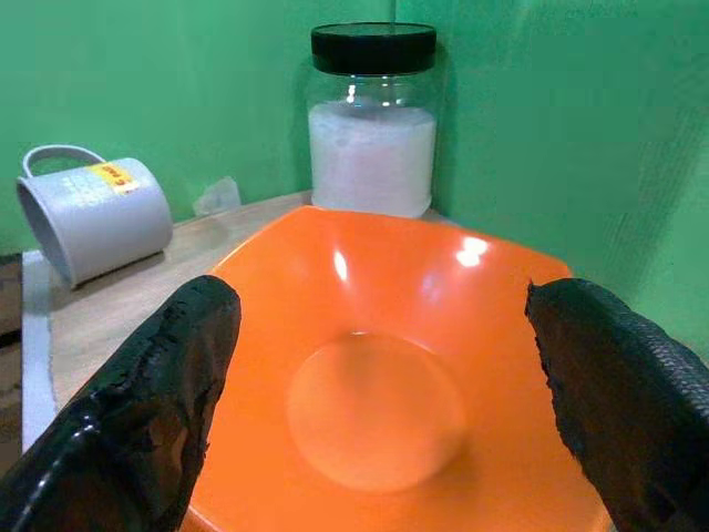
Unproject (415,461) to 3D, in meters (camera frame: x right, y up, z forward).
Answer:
(0.028, -0.090, 0.201)

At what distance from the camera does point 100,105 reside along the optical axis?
34.6 centimetres

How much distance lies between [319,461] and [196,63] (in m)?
0.315

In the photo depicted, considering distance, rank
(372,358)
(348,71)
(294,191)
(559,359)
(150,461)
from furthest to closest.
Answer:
(294,191) → (348,71) → (372,358) → (559,359) → (150,461)

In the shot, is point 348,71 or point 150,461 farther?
point 348,71

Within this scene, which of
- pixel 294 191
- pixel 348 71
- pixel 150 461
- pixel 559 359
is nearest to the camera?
pixel 150 461

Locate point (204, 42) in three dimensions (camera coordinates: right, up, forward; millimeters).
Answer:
(-119, 173, 357)

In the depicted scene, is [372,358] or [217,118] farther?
[217,118]

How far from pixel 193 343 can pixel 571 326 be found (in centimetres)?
6.6

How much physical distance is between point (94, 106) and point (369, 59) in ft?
0.702

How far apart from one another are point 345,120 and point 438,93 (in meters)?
0.083

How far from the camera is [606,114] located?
0.262 metres

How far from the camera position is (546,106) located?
0.969 feet

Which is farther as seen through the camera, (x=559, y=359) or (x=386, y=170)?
(x=386, y=170)

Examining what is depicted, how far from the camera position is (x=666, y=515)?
6.1 centimetres

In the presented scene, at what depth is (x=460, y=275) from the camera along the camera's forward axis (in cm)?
24.5

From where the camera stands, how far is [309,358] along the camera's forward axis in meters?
0.250

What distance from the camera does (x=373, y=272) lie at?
0.262 meters

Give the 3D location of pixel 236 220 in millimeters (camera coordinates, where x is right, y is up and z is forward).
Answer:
(-108, 37, 413)

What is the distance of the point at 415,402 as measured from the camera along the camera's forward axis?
226 mm

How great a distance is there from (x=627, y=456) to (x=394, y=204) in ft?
1.019

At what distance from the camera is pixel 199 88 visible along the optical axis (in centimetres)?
36.9

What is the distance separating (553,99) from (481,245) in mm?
124
